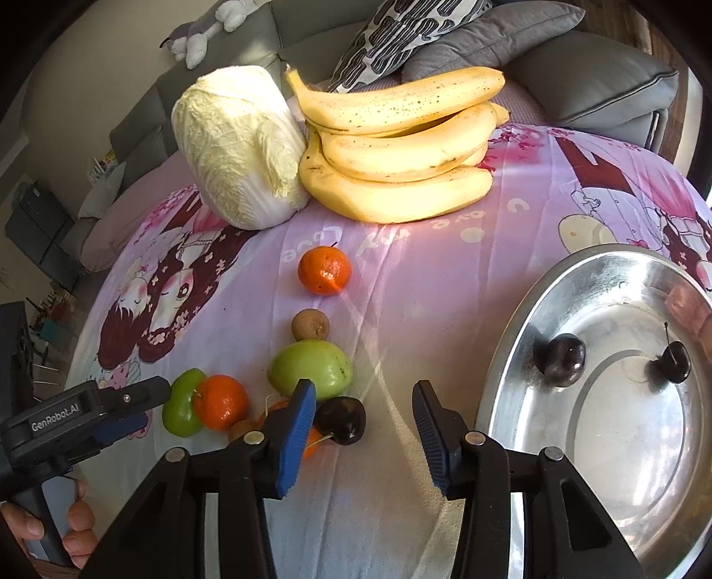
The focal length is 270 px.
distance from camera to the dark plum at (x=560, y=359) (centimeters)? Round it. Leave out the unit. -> 11
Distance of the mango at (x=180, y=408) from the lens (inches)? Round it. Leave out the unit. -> 6
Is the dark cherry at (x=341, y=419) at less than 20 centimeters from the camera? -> Yes.
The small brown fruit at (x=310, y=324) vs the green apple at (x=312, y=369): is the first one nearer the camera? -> No.
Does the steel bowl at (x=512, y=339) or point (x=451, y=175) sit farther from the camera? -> point (x=451, y=175)
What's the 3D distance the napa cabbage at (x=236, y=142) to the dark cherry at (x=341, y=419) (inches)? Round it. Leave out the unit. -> 8
